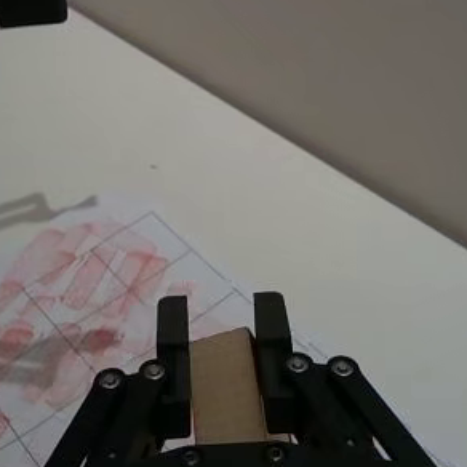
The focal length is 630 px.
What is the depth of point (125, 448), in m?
0.121
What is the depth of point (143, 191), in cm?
36.2
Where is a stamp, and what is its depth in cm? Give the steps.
Pixel: (229, 389)
Edge pixels: (193, 395), (256, 384)
Size in pixels = √((256 - 193)² + (395 - 384)²) = 64 px
Physical size ≈ 1.5 cm
Depth = focal length × physical size / size in pixels = 630 × 1.5 / 64 = 14.8 cm
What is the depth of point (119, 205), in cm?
35.2
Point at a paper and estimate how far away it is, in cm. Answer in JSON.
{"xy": [15, 319], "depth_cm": 29.2}
